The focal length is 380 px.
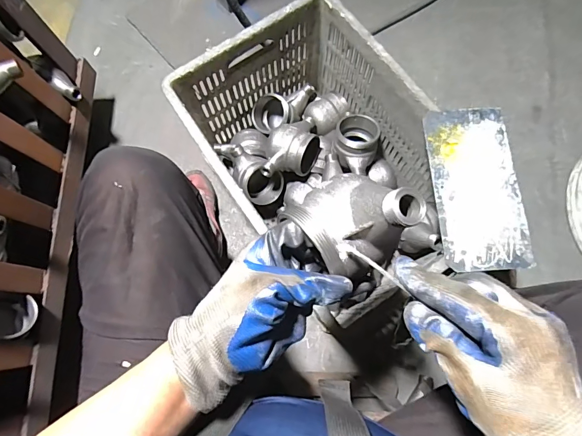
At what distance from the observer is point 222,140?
0.818 meters

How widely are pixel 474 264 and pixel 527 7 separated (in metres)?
0.774

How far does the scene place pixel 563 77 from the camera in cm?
87.2

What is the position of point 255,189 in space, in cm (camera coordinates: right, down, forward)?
(-7.0, -5.6, 76.1)

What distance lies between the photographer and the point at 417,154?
26.21 inches

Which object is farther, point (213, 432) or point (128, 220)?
point (128, 220)

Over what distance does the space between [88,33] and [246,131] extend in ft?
1.594

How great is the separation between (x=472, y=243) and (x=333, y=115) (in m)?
0.380

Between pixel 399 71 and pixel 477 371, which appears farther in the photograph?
pixel 399 71

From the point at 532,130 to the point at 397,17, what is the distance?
1.309 ft

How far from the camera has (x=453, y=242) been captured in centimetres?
51.8

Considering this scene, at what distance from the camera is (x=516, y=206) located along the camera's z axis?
53.0 centimetres

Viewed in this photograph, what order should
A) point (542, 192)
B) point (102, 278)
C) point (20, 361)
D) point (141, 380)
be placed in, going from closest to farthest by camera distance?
point (141, 380) → point (102, 278) → point (20, 361) → point (542, 192)

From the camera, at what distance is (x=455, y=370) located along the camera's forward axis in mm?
230

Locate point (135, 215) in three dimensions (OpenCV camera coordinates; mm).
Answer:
(-141, -2, 348)

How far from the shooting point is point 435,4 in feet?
3.033

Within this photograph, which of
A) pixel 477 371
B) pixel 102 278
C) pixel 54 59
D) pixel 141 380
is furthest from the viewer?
pixel 54 59

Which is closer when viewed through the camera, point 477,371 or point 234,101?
point 477,371

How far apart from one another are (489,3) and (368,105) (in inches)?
20.18

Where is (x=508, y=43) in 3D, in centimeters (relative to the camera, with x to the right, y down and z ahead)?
(51.2, -41.2, 90.5)

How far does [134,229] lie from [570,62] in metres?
1.003

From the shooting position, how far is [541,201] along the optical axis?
0.825 m

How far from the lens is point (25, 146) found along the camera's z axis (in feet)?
1.909
